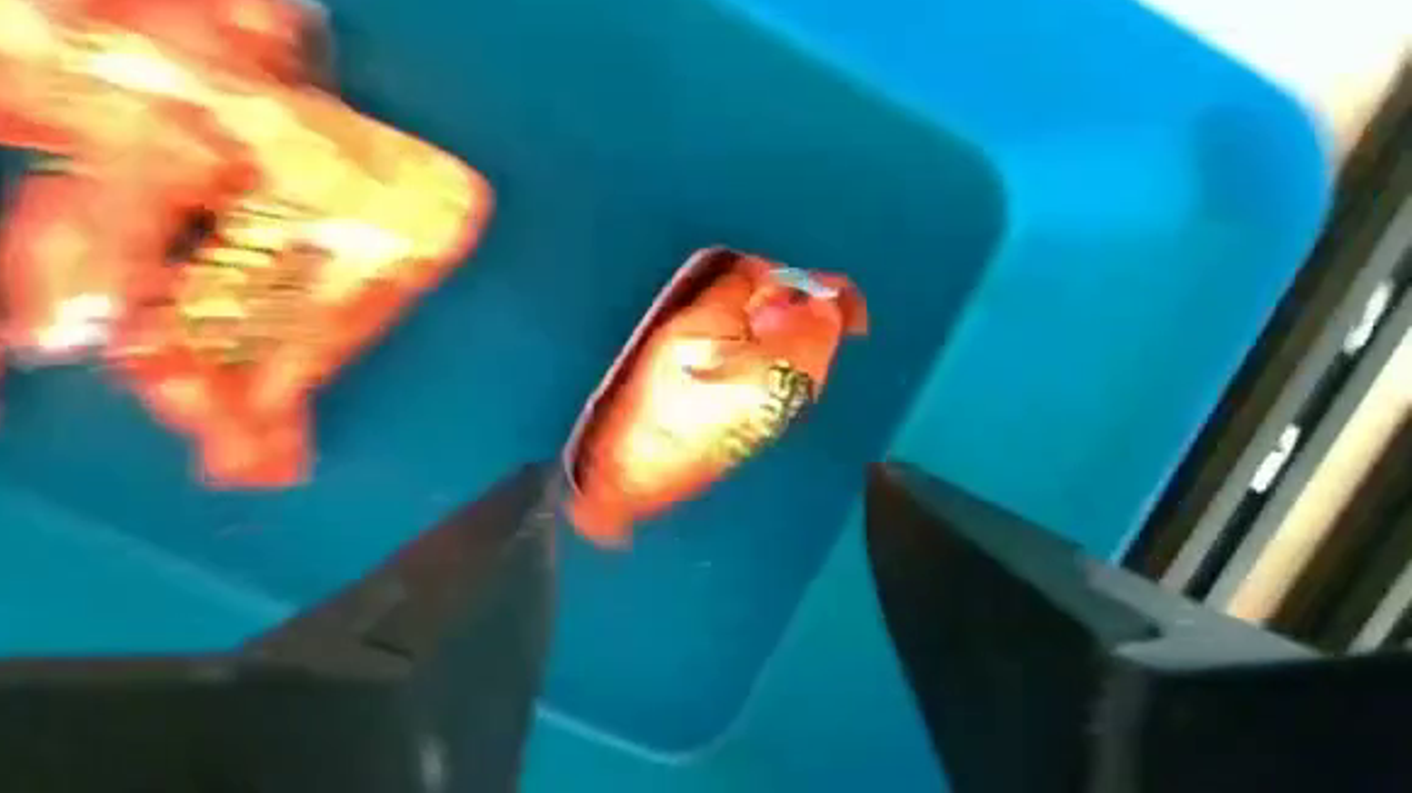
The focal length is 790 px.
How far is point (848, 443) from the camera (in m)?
0.19
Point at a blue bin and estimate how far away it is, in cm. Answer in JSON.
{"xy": [858, 96], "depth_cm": 17.5}
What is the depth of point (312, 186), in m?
0.15
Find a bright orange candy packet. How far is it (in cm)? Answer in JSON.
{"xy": [716, 378], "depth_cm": 16.1}
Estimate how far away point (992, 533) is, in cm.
8.0
